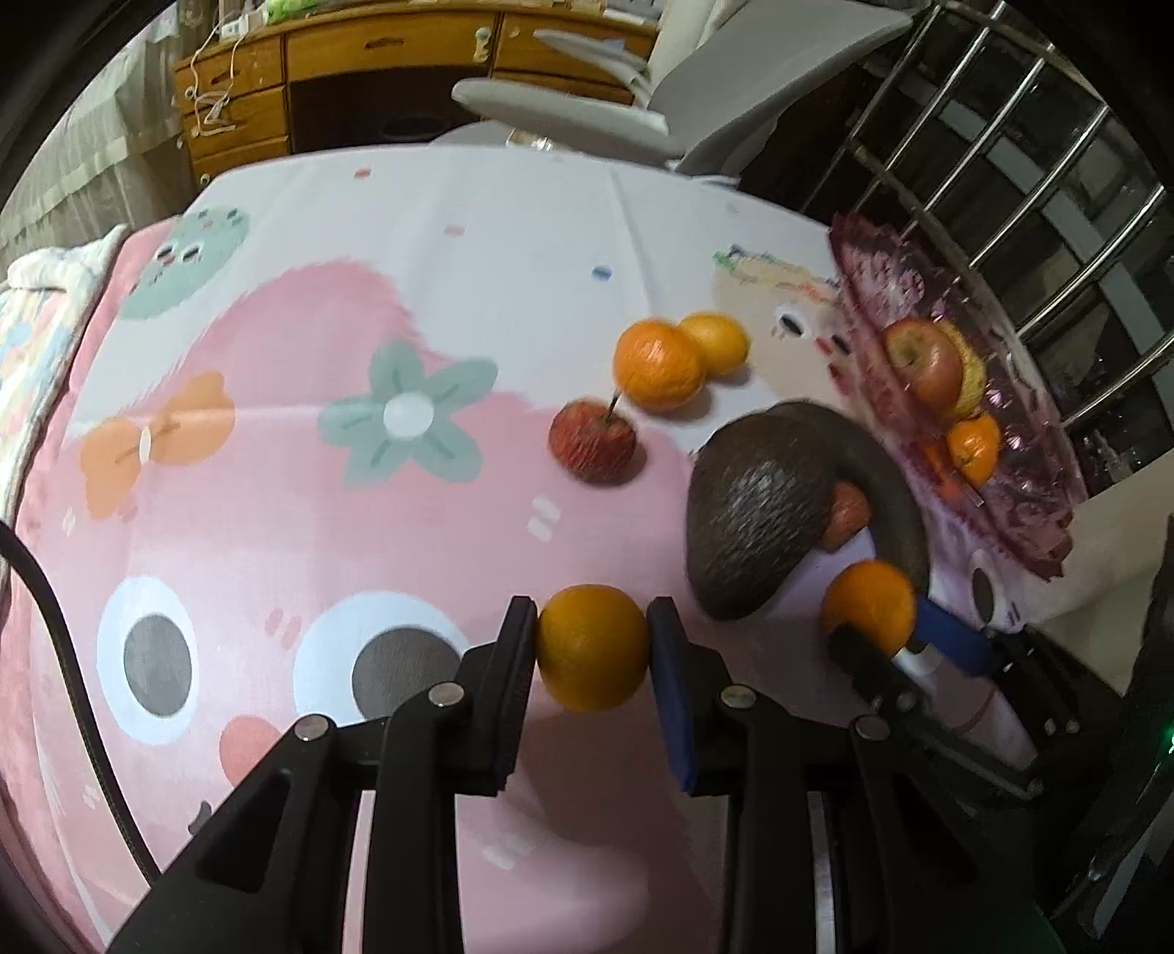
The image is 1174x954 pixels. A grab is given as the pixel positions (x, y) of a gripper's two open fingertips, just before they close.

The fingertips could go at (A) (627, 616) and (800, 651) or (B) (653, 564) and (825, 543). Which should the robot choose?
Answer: B

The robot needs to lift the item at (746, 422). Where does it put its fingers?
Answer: [[657, 493], [817, 550]]

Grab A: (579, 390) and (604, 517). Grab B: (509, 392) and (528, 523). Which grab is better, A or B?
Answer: A

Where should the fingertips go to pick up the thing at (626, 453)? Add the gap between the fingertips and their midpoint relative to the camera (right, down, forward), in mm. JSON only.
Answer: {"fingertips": [[528, 448], [642, 446]], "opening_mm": 46, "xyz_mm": [1, -20, 177]}

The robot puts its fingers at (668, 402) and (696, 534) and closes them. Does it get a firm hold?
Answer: No

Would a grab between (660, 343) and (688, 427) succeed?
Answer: Yes

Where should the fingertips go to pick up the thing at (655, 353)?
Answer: [[588, 348], [708, 418]]

